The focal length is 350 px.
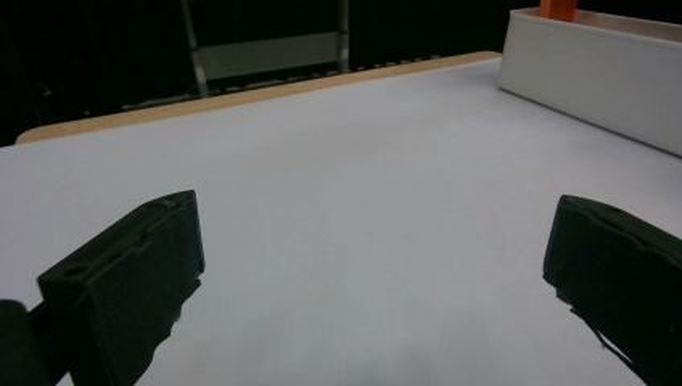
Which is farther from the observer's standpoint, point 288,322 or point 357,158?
point 357,158

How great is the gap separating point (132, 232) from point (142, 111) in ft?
1.461

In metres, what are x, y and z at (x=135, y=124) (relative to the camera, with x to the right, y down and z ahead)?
(-0.220, -0.074, 0.373)

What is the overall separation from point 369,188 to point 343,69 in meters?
1.746

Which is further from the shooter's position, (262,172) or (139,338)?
(262,172)

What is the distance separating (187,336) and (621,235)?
0.184 meters

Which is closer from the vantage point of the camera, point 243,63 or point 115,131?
point 115,131

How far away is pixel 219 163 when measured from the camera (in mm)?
311

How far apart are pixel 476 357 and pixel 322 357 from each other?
0.076 meters

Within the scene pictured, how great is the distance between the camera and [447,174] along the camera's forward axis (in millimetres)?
303

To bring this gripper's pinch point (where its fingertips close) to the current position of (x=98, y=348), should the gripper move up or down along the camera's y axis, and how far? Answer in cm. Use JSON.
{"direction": "down", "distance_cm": 1.7}

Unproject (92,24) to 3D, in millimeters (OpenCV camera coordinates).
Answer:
(-873, -593, 1216)

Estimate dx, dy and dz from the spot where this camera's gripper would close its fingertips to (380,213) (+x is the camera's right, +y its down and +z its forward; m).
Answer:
(0.019, 0.007, 0.146)

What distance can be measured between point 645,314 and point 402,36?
2.736m

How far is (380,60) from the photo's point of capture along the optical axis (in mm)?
2549

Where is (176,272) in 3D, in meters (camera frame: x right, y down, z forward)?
(-0.036, 0.017, 0.077)

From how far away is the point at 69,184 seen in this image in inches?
11.04

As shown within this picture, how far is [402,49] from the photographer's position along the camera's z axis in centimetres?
257.6

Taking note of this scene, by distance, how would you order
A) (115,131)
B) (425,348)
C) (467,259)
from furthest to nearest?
(115,131) > (467,259) > (425,348)

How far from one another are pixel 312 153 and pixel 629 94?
320mm

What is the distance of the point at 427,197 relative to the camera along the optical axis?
0.276 meters

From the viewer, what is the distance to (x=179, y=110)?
0.441 m

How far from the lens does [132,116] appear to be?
1.401 ft

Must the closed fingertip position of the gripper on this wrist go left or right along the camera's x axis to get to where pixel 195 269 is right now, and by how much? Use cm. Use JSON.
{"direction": "left", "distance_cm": 4.5}

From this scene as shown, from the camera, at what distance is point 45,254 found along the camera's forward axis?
0.717 feet

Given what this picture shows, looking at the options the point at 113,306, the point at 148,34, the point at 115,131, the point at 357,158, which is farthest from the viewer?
the point at 148,34

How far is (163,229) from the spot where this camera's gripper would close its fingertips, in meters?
0.062
